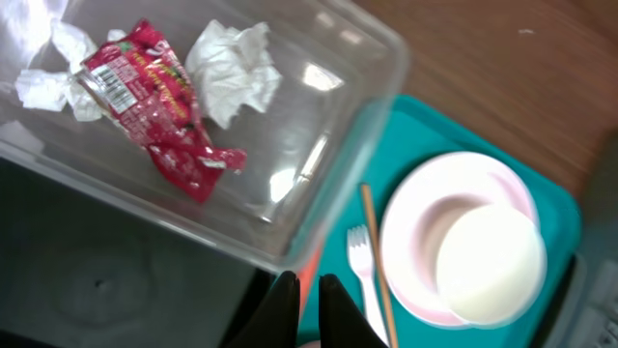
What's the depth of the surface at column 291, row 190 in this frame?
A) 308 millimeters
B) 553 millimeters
A)
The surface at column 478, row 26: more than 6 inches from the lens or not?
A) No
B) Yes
B)
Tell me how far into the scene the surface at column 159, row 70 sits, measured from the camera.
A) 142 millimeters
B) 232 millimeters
B)
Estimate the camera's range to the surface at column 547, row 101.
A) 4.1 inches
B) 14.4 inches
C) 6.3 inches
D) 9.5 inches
B)
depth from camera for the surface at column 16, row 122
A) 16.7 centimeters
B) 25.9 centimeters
B)
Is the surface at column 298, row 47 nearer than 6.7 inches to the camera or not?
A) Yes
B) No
B)
